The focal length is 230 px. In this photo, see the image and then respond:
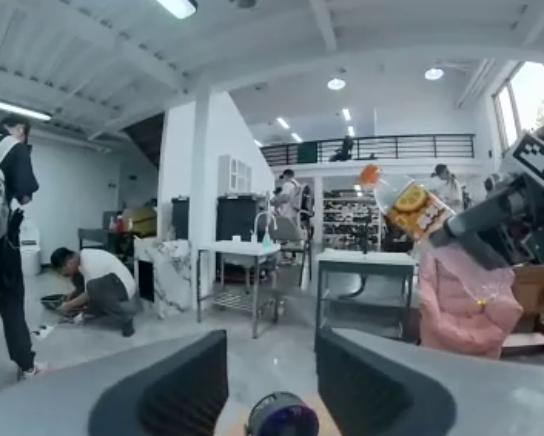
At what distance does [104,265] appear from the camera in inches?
70.83

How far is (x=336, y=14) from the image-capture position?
162.9 centimetres

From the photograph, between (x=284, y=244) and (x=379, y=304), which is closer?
(x=379, y=304)

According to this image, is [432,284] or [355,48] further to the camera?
[355,48]

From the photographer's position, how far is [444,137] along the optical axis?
235.40 inches

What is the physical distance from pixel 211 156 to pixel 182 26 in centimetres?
138.7

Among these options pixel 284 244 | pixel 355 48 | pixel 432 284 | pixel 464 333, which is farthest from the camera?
pixel 284 244

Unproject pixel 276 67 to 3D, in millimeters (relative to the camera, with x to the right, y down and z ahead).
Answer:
(52, -1550, 2135)

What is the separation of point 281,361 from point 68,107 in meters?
4.370

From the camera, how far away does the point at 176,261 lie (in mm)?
2294

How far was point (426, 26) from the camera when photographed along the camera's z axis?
1.539 meters

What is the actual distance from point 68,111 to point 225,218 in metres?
3.290

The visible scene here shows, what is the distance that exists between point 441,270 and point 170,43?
3236 millimetres

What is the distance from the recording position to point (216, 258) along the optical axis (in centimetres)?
265.6

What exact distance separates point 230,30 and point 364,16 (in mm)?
1248

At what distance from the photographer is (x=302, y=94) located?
19.676 ft

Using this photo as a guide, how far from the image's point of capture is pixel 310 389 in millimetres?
1233

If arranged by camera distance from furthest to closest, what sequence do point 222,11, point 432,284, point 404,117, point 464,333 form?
point 404,117, point 222,11, point 432,284, point 464,333

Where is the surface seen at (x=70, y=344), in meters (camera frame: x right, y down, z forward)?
(-1.601, 1.013, 1.359)

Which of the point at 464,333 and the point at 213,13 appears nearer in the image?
the point at 464,333

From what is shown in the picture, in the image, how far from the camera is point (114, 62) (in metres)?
2.096

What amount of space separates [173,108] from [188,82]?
23.08 inches

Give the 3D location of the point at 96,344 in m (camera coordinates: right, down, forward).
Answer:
(-1.398, 1.016, 1.456)
